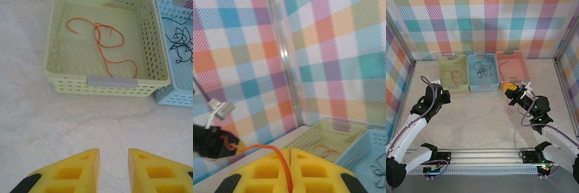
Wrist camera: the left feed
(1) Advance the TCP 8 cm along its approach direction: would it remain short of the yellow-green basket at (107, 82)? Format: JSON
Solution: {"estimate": true}
